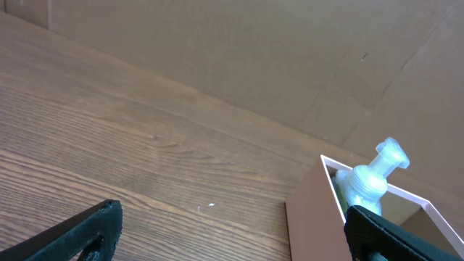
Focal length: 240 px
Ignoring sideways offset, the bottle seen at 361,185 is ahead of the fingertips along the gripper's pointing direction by 14.8cm.
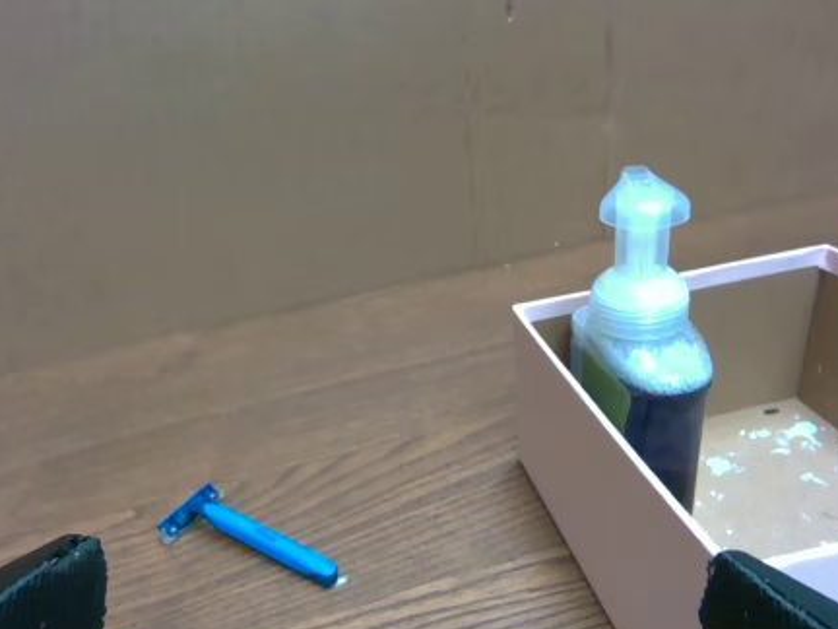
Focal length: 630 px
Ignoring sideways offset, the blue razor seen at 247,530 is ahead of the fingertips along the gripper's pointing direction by 18.9cm.
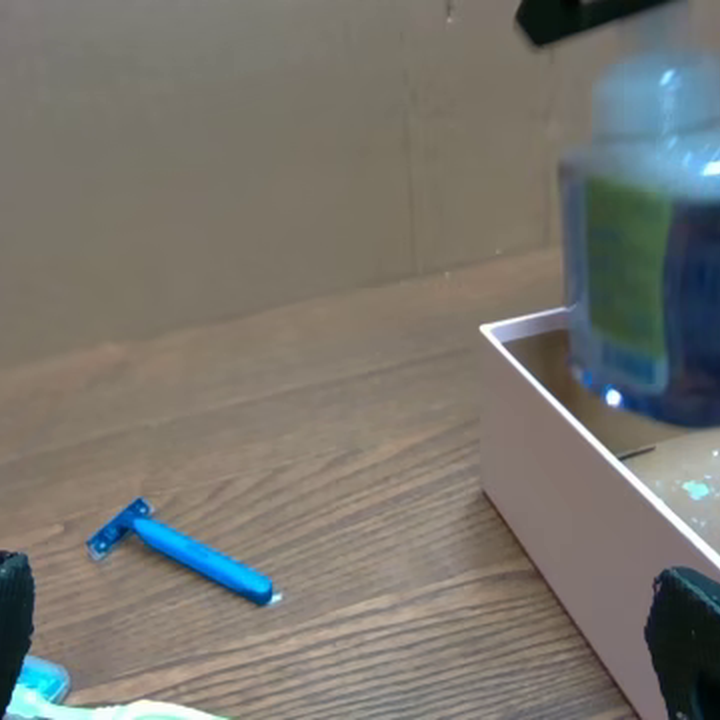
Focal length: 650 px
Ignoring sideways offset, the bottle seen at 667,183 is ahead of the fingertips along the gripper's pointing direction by 14.9cm.
